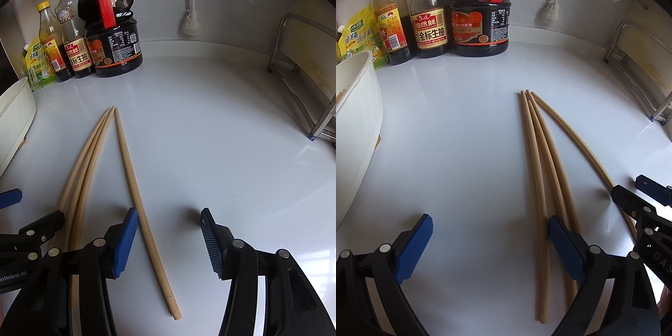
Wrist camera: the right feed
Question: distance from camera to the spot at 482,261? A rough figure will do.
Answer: 0.10 m

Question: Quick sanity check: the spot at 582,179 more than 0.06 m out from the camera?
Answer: Yep

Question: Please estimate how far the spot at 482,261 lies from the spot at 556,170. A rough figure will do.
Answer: 0.10 m

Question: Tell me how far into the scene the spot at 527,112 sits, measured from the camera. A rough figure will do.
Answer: 0.16 m

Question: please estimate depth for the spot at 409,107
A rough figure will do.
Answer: 0.16 m

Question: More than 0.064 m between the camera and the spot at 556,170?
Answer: Yep

